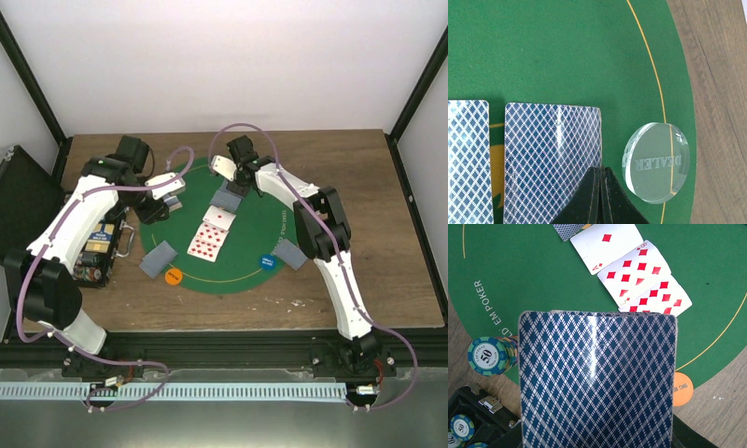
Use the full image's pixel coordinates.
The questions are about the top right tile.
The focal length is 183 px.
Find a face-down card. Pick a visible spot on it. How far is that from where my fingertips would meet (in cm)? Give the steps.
Where the fingertips would meet: pixel (599, 177), depth ≈ 9.5 cm
Face-down card: pixel (553, 159), depth ≈ 10.0 cm
Forward = object depth - fingertip depth = 10.0 - 9.5 = 0.5 cm
Right of the fingertips ≈ -2.5 cm
Down from the fingertips ≈ -0.8 cm
Distance = √(forward² + right² + down²) = √(0.5² + (-2.5)² + (-0.8)²) = 2.7 cm
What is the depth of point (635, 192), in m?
0.131
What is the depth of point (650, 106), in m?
0.141
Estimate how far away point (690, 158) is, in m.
0.163
